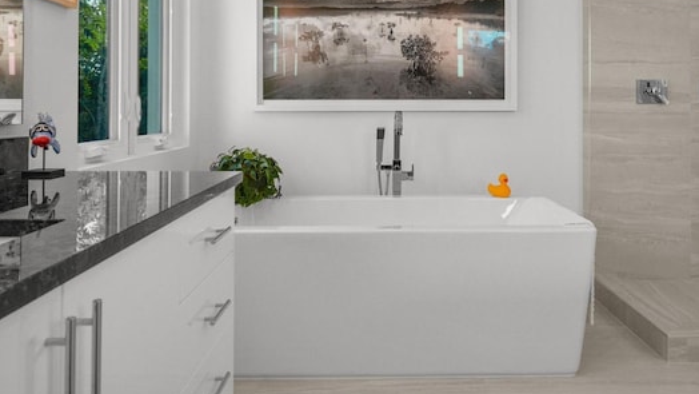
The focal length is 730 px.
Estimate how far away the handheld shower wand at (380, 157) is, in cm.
375.0
